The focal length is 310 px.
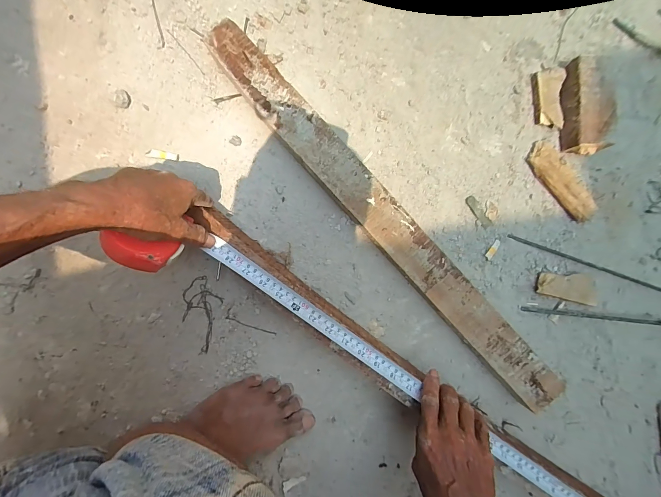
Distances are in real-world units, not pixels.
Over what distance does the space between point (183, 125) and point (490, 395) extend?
2.022ft

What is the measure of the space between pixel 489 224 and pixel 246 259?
37.2cm

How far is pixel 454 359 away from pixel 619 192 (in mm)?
397

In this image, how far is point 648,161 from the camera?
0.53 meters

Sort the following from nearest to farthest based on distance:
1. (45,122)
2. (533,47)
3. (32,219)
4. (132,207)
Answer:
(32,219) < (132,207) < (45,122) < (533,47)

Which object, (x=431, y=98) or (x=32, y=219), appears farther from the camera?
(x=431, y=98)

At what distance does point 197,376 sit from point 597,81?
0.74 meters

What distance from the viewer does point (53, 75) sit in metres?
0.45

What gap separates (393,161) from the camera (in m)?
0.48

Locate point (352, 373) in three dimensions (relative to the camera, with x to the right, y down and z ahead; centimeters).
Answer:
(3.2, 18.4, 45.9)

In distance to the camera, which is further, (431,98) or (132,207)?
(431,98)

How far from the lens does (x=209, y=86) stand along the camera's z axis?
1.521 ft

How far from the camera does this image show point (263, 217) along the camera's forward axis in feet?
1.50

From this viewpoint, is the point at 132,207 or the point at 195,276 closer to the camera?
the point at 132,207

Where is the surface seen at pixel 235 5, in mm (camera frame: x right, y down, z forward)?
(-147, -375, 475)

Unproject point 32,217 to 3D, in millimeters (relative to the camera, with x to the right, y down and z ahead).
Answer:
(-219, -23, 226)

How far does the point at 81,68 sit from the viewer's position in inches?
17.76

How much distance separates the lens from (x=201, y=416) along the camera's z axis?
0.41m

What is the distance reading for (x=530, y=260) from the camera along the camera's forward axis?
49.3cm

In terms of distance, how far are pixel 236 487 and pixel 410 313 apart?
0.38 meters

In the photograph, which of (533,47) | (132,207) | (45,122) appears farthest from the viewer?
(533,47)

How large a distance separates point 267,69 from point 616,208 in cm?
59.4

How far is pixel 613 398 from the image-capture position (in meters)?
0.50
